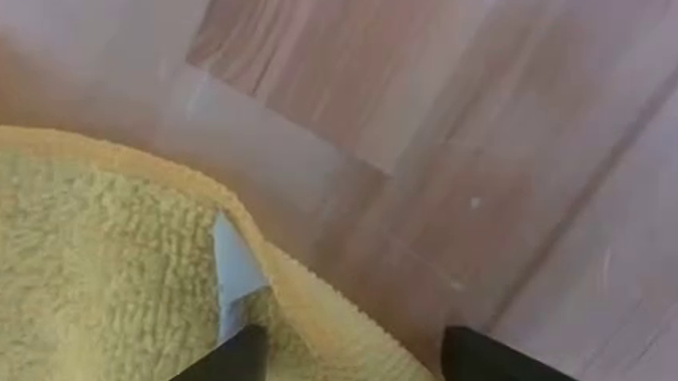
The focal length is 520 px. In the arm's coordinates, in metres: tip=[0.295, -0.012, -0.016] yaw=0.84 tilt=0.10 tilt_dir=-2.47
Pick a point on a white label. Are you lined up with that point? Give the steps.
White label: at (234, 270)
Where the gripper would land: (358, 345)
Offset right in the picture ≈ -0.024 m
Offset up in the picture ≈ 0.020 m
Picture right, in the arm's axes = (cos(yaw), sin(yaw)) = (cos(0.84), sin(0.84)) = (0.667, 0.745)
Picture up, in the arm's axes = (-sin(yaw), cos(yaw)) = (-0.745, 0.667)
Move = offset right × picture right + offset up × picture up = -0.024 × (0.667, 0.745) + 0.020 × (-0.745, 0.667) = (-0.031, -0.005) m
Target = tip + move = (0.295, -0.012) + (-0.031, -0.005) = (0.264, -0.017) m
Length of the move = √((-0.031)² + (-0.005)²) = 0.031 m
Lined up (within 0.02 m)? 0.031 ≥ 0.02, so no
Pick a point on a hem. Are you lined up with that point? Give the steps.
Hem: at (394, 364)
Where the gripper would land: (358, 345)
Offset right in the picture ≈ 0.007 m
Offset up in the picture ≈ 0.001 m
Picture right, in the arm's axes = (cos(yaw), sin(yaw)) = (cos(0.84), sin(0.84)) = (0.667, 0.745)
Picture up, in the arm's axes = (-sin(yaw), cos(yaw)) = (-0.745, 0.667)
Move = offset right × picture right + offset up × picture up = 0.007 × (0.667, 0.745) + 0.001 × (-0.745, 0.667) = (0.004, 0.006) m
Target = tip + move = (0.295, -0.012) + (0.004, 0.006) = (0.299, -0.006) m
Length of the move = √(0.004² + 0.006²) = 0.007 m
Lined up (within 0.02 m)? 0.007 < 0.02, so yes
